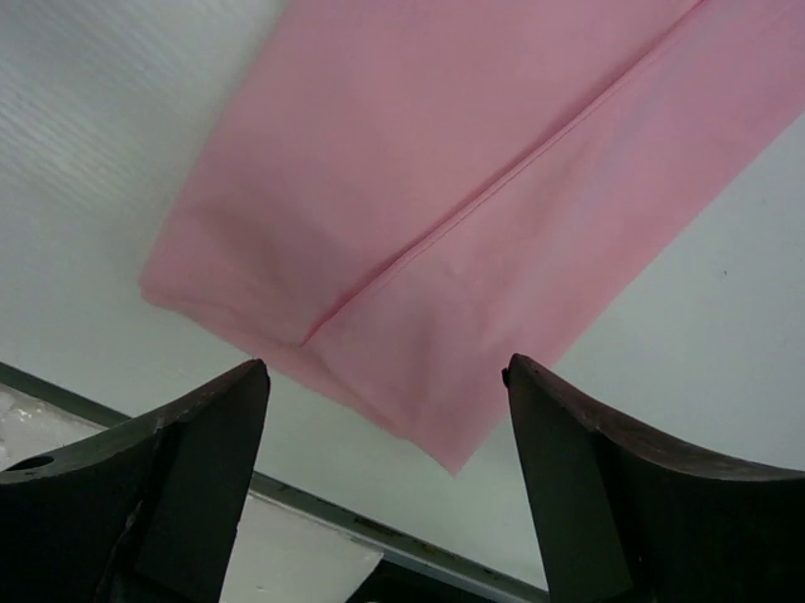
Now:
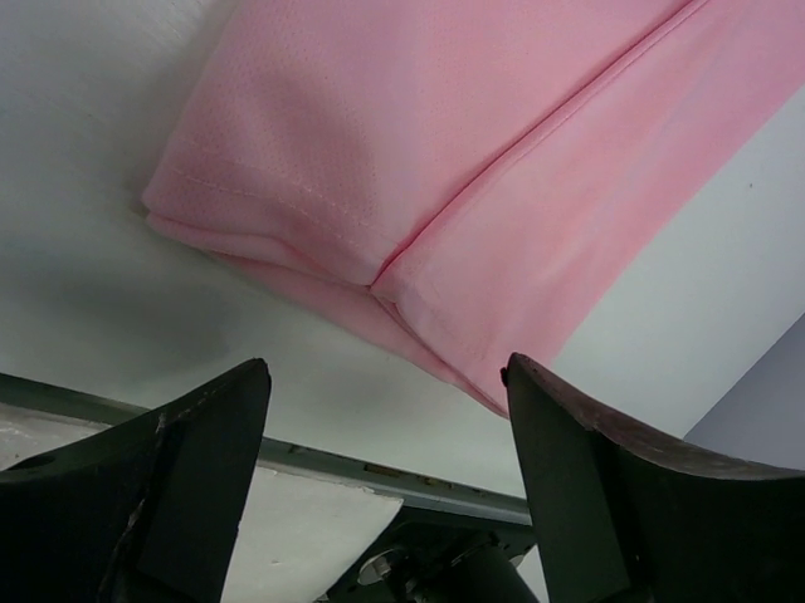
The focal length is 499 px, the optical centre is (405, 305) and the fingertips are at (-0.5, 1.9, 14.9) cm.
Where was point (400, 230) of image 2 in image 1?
[322, 304]
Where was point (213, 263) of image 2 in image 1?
[188, 323]
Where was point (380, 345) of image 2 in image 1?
[328, 395]
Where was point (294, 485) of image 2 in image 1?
[276, 516]
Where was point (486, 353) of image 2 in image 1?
[418, 410]
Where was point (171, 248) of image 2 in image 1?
[159, 311]
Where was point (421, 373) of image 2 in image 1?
[373, 427]
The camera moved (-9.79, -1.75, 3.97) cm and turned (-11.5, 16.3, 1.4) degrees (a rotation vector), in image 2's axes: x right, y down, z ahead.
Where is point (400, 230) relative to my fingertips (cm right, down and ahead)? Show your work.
Match in image 1: (322, 304)
Lens distortion: small
With the camera's turn undone = (322, 304) rotated by (11.5, -16.3, -1.4) degrees = (159, 201)
Parallax in x = 159 - 400 = -241 px
Pixels from centre = 159 - 405 = -246 px
Depth = (focal length * move right - pixels from centre * move ahead) / parallax = (499 * (-9.79) - (-246) * 3.97) / (-241) = (-4885.21 - (-976.62)) / (-241) = -3908.59 / (-241) = 16.2 cm
Right of the camera = (x - centre x) * depth / focal length = (400 - 405) * 16.2 / 499 = -0.2 cm
Down from the camera = (y - centre y) * depth / focal length = (230 - 305) * 16.2 / 499 = -2.4 cm
From the fingertips = (right, down, depth) - fingertips = (-0.2, -2.4, 16.2) - (-0.5, 1.9, 14.9) = (0.3, -4.3, 1.3) cm
Would the fingertips close on that exact spot? no
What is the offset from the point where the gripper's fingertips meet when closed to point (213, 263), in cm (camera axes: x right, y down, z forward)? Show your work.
Match in image 1: (188, 323)
Lens distortion: small
With the camera's turn undone = (188, 323) rotated by (11.5, -16.3, -1.4) degrees = (-17, 223)
Parallax in x = -17 - 213 = -230 px
Pixels from centre = -17 - 405 = -422 px
Depth = (focal length * move right - pixels from centre * move ahead) / parallax = (499 * (-9.79) - (-422) * 3.97) / (-230) = (-4885.21 - (-1675.34)) / (-230) = -3209.87 / (-230) = 14.0 cm
Right of the camera = (x - centre x) * depth / focal length = (213 - 405) * 14.0 / 499 = -5.4 cm
Down from the camera = (y - centre y) * depth / focal length = (263 - 305) * 14.0 / 499 = -1.2 cm
From the fingertips = (right, down, depth) - fingertips = (-5.4, -1.2, 14.0) - (-0.5, 1.9, 14.9) = (-4.9, -3.1, -0.9) cm
Would the fingertips close on that exact spot? no
